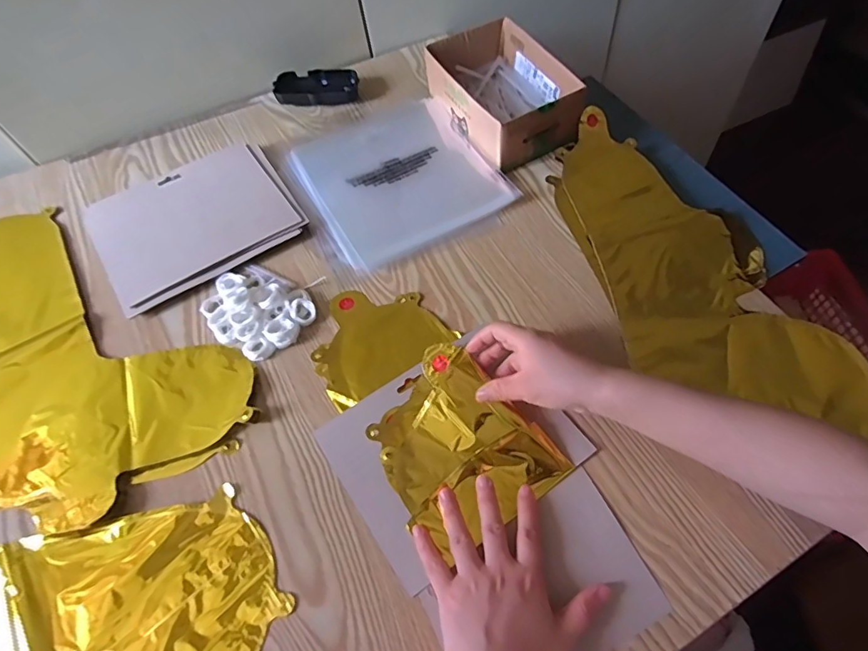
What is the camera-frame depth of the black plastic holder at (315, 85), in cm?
67.3
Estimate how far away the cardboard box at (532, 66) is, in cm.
62.2
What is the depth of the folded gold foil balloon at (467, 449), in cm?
43.1
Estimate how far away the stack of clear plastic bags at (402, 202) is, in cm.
60.1
